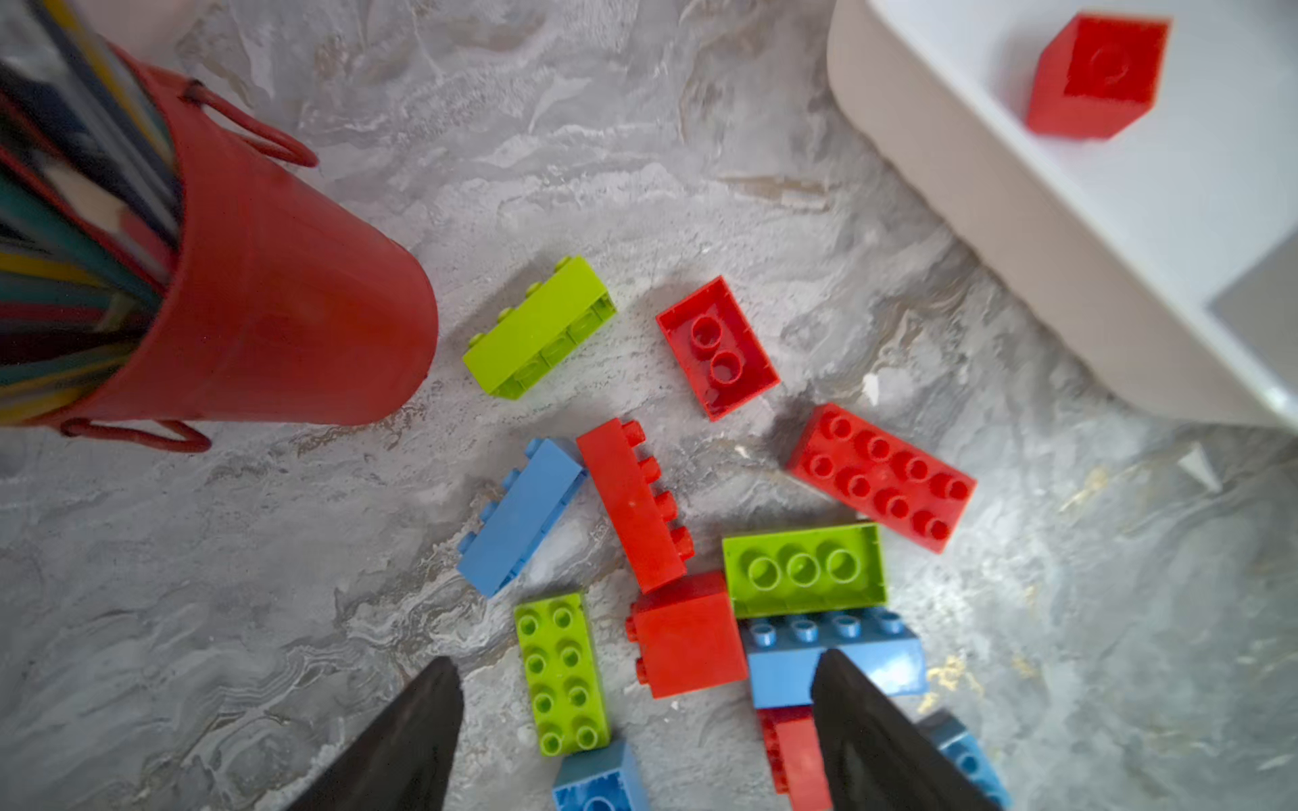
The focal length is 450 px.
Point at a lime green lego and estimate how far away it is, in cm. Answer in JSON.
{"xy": [565, 308], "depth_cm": 18.5}
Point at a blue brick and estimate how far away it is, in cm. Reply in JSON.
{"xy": [786, 643], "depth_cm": 17.6}
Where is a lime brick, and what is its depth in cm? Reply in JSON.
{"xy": [561, 671], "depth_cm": 20.3}
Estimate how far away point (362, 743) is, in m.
0.071
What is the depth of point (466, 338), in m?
0.222
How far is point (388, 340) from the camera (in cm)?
19.2
